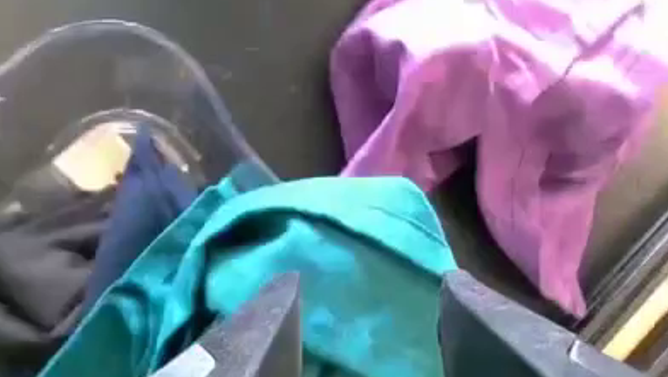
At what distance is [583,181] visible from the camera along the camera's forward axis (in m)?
0.314

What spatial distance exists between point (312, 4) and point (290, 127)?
0.212 ft

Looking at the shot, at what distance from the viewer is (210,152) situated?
0.267 m

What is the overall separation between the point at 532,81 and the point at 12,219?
0.236 m

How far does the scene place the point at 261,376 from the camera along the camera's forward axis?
67 millimetres

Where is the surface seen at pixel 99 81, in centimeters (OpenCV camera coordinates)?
(-10.7, -4.9, 25.1)

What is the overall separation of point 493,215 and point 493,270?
3.7 cm

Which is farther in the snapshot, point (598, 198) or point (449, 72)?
point (598, 198)

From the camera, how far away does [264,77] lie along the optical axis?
277 millimetres

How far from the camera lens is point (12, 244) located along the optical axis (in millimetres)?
223

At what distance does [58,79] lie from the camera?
245 mm

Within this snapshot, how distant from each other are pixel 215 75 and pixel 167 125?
34 millimetres

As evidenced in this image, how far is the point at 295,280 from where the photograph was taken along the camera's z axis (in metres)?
0.099

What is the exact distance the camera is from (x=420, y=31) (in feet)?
0.795

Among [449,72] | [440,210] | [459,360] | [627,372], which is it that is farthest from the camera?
[440,210]

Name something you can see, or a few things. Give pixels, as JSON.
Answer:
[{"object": "teal towel", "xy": [314, 284]}]

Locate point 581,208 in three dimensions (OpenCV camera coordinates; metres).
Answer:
(0.145, 0.012, 0.324)

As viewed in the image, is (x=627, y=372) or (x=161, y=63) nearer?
(x=627, y=372)
